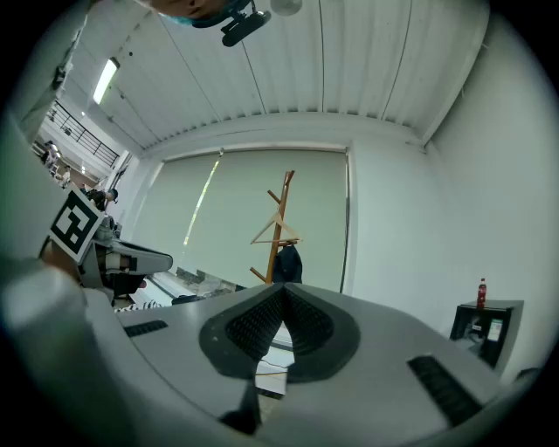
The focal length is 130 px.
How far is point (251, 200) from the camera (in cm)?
146.3
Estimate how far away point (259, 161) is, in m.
1.631
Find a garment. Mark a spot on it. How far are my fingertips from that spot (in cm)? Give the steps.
Where the fingertips would meet: at (273, 282), depth ≈ 10.7 cm
Garment: at (288, 264), depth ≈ 56.9 cm
Ahead = object depth − fingertip depth = 56.9 − 10.7 = 46.2 cm
Right of the fingertips ≈ 3.9 cm
Down from the fingertips ≈ 14.6 cm
Distance = √(ahead² + right² + down²) = √(46.2² + 3.9² + 14.6²) = 48.6 cm
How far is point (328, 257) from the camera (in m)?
1.122
